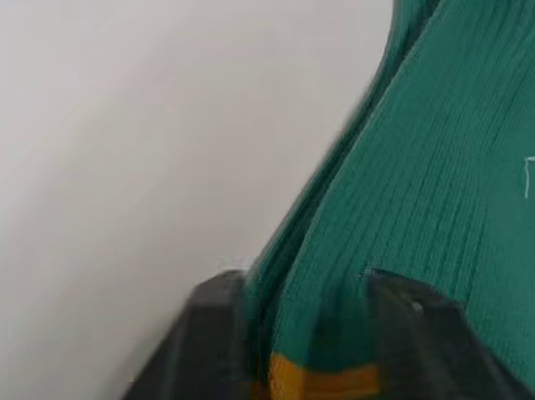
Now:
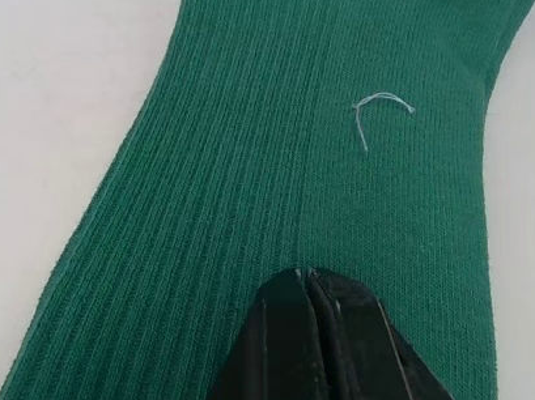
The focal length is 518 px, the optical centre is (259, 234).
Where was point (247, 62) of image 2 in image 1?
[451, 57]
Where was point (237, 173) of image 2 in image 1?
[438, 141]
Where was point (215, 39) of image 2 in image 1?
[429, 30]
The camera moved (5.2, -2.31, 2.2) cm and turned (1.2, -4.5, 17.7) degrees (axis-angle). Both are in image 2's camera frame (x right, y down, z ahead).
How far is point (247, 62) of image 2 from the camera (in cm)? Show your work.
Same point in image 1: (451, 57)
Lens distortion: small
With the camera's turn undone = (451, 57) rotated by (-1.2, 4.5, -17.7) degrees = (433, 7)
Disparity in x = 433 - 247 = 186 px
Pixels from centre = 433 - 259 = 174 px
Depth = (focal length * move right - pixels from centre * move ahead) / disparity = (518 * 5.2 - 174 * 2.2) / 186 = (2693.6 - 382.8) / 186 = 2310.8 / 186 = 12.4 cm
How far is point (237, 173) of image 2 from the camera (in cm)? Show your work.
Same point in image 1: (438, 141)
Lens distortion: small
With the camera's turn undone = (438, 141) rotated by (-1.2, 4.5, -17.7) degrees = (447, 92)
Disparity in x = 447 - 237 = 210 px
Pixels from centre = 447 - 259 = 188 px
Depth = (focal length * move right - pixels from centre * move ahead) / disparity = (518 * 5.2 - 188 * 2.2) / 210 = (2693.6 - 413.6) / 210 = 2280 / 210 = 10.9 cm
